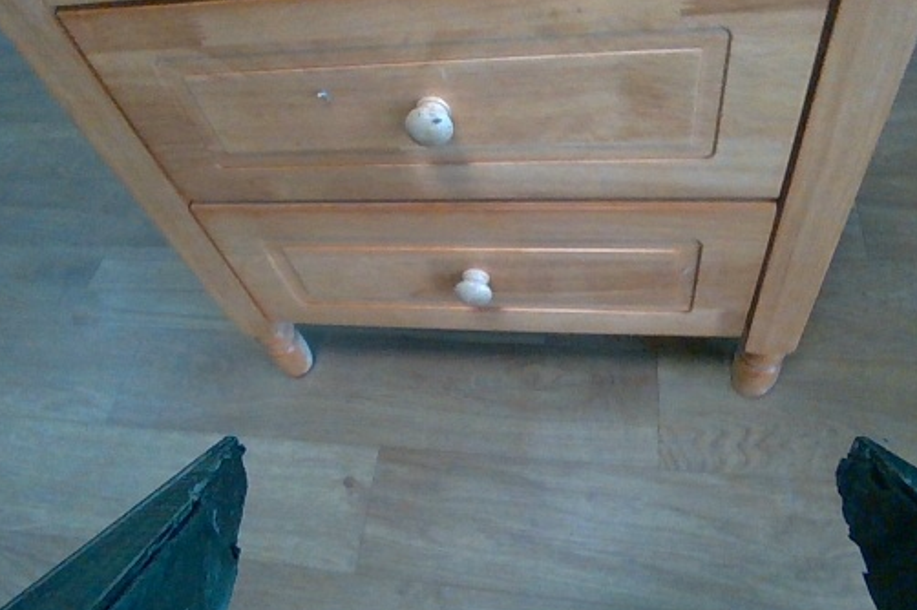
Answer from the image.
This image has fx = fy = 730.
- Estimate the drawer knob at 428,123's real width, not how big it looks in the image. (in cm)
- roughly 2.3cm
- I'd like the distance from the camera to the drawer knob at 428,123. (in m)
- roughly 0.366m
